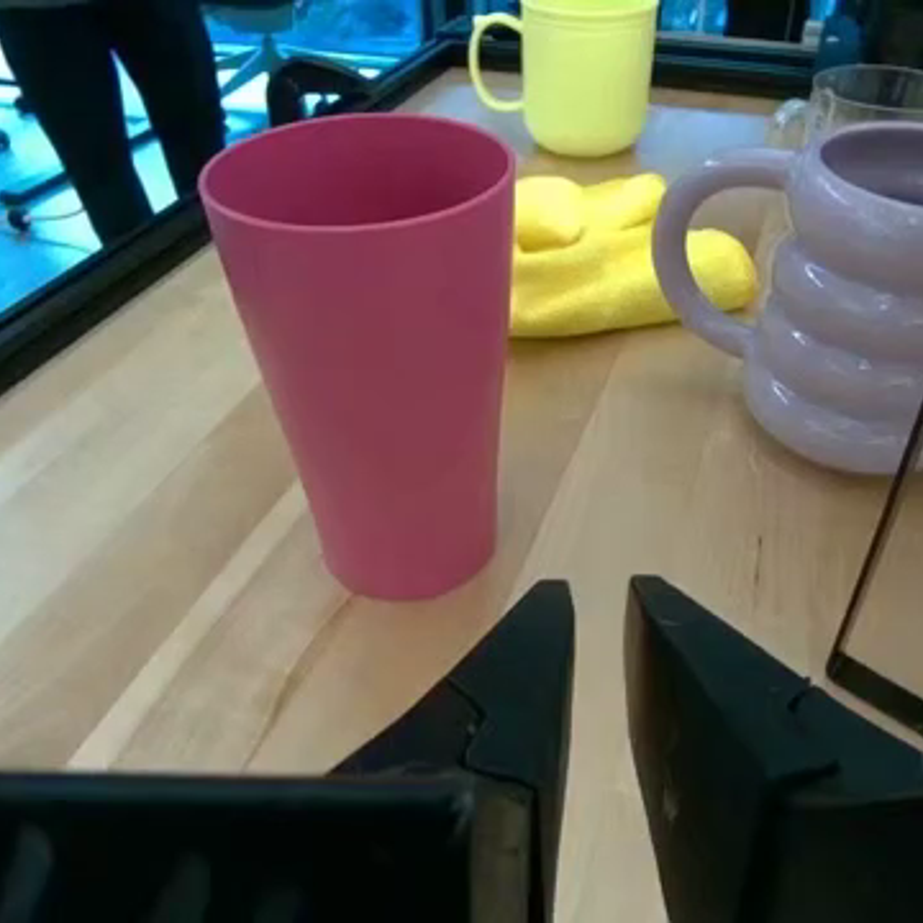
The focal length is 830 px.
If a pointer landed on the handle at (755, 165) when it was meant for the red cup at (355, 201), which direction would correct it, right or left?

Left.

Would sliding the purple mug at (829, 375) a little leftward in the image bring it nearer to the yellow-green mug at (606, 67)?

Yes.

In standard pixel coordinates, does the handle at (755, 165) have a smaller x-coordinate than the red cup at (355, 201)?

No.

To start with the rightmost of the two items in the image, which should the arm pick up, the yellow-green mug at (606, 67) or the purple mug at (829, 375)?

The purple mug.

